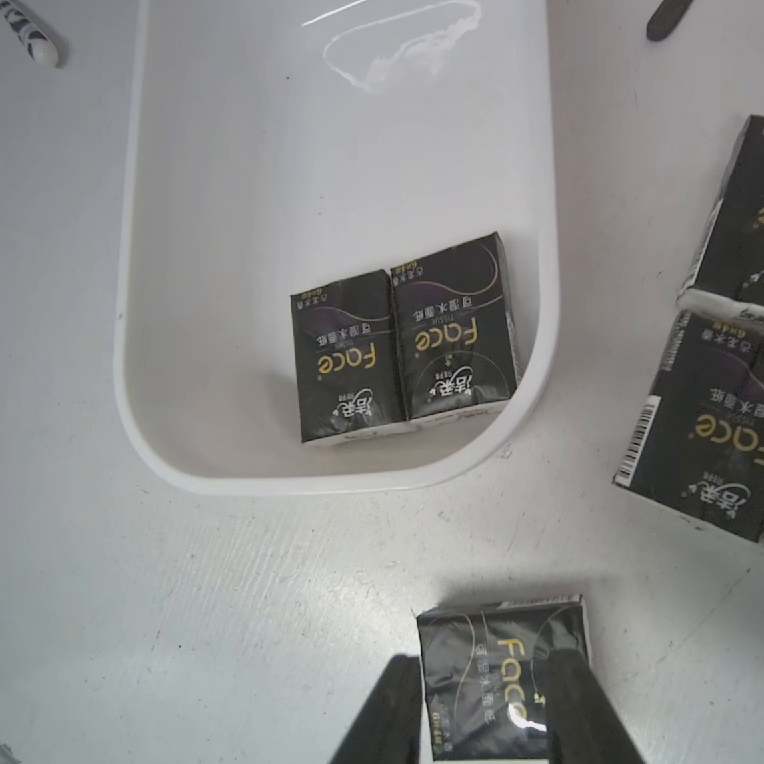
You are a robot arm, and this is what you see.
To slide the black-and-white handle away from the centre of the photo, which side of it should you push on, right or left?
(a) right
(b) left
a
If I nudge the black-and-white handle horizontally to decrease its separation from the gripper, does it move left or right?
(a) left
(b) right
b
